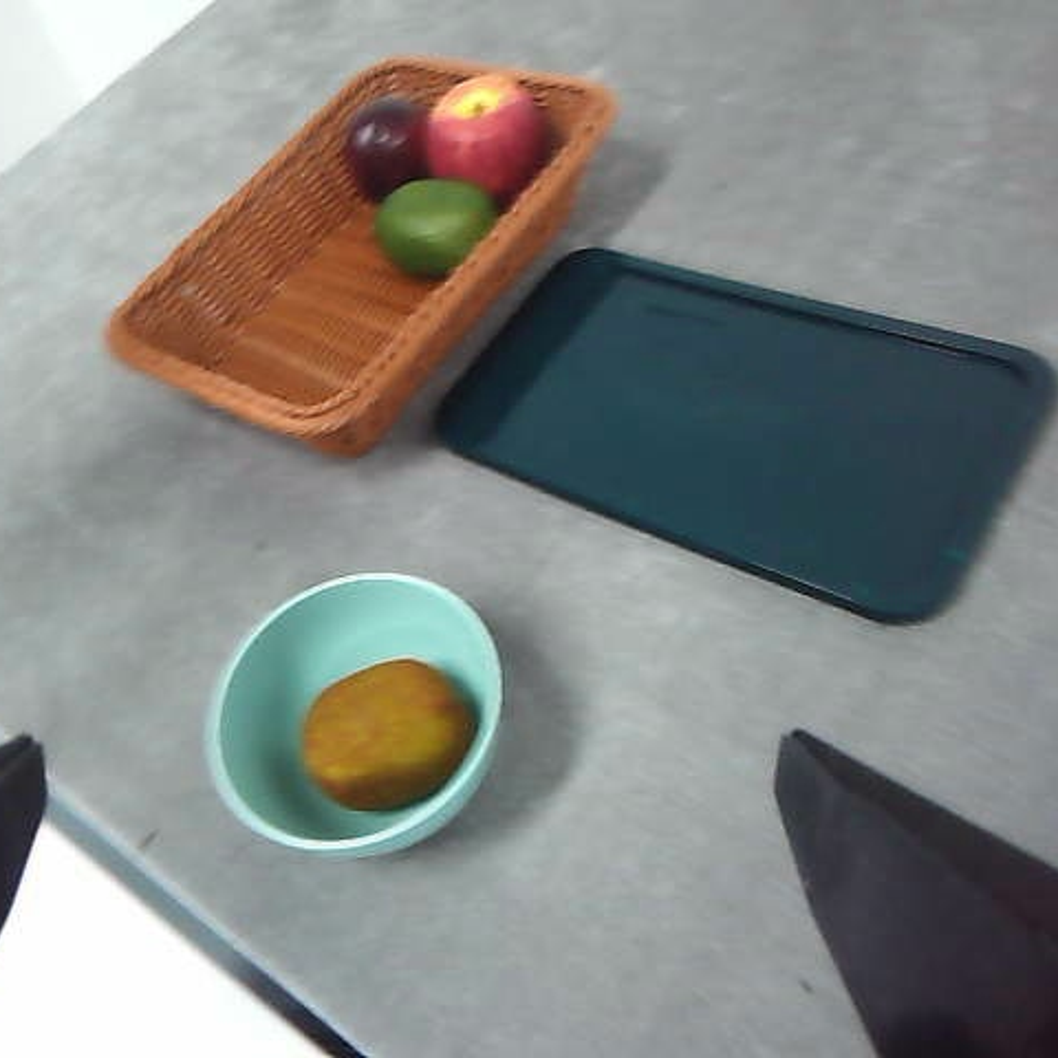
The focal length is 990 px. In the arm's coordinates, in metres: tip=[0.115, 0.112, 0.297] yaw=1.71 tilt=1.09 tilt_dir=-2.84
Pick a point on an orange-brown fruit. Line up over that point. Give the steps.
Orange-brown fruit: pixel (389, 735)
Where the gripper would land: below the image
Gap right in the image ≈ -0.080 m
Gap up in the image ≈ 0.132 m
Image right, in the arm's axes = (cos(yaw), sin(yaw)) = (cos(1.71), sin(1.71)) = (-0.139, 0.990)
Image up, in the arm's axes = (-sin(yaw), cos(yaw)) = (-0.990, -0.139)
Move = gap right · image right + gap up · image up = -0.080 · (-0.139, 0.990) + 0.132 · (-0.990, -0.139) = (-0.120, -0.098) m
New position = tip + move = (0.115, 0.112) + (-0.120, -0.098) = (-0.005, 0.014) m
Distance to move = √((-0.120)² + (-0.098)²) = 0.155 m
Lined up to begin with (within 0.02 m)? 0.155 ≥ 0.02, so no
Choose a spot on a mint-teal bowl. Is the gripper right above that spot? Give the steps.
Mint-teal bowl: pixel (252, 730)
Where the gripper would land: below the image
Gap right in the image ≈ -0.142 m
Gap up in the image ≈ 0.145 m
Image right, in the arm's axes = (cos(yaw), sin(yaw)) = (cos(1.71), sin(1.71)) = (-0.139, 0.990)
Image up, in the arm's axes = (-sin(yaw), cos(yaw)) = (-0.990, -0.139)
Move = gap right · image right + gap up · image up = -0.142 · (-0.139, 0.990) + 0.145 · (-0.990, -0.139) = (-0.124, -0.161) m
New position = tip + move = (0.115, 0.112) + (-0.124, -0.161) = (-0.009, -0.049) m
Distance to move = √((-0.124)² + (-0.161)²) = 0.203 m
Lined up (within 0.02 m)? 0.203 ≥ 0.02, so no
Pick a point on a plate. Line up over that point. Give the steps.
Plate: pixel (748, 422)
Where the gripper would land: below the image
Gap right in the image ≈ 0.090 m
Gap up in the image ≈ 0.294 m
Image right, in the arm's axes = (cos(yaw), sin(yaw)) = (cos(1.71), sin(1.71)) = (-0.139, 0.990)
Image up, in the arm's axes = (-sin(yaw), cos(yaw)) = (-0.990, -0.139)
Move = gap right · image right + gap up · image up = 0.090 · (-0.139, 0.990) + 0.294 · (-0.990, -0.139) = (-0.304, 0.048) m
New position = tip + move = (0.115, 0.112) + (-0.304, 0.048) = (-0.189, 0.160) m
Distance to move = √((-0.304)² + 0.048²) = 0.308 m
Lined up to begin with (within 0.02 m)? 0.308 ≥ 0.02, so no
